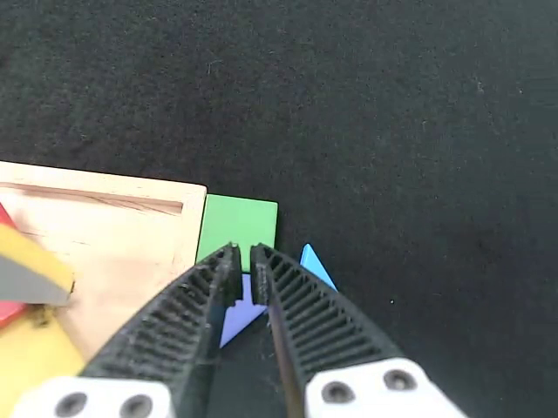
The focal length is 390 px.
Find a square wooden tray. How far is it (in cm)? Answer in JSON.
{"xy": [125, 231], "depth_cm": 18.6}
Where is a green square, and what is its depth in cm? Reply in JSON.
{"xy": [245, 222], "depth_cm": 18.9}
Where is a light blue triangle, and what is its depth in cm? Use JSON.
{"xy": [315, 261], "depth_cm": 18.6}
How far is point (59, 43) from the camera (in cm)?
21.6
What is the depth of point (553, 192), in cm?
22.6
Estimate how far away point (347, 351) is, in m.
0.086
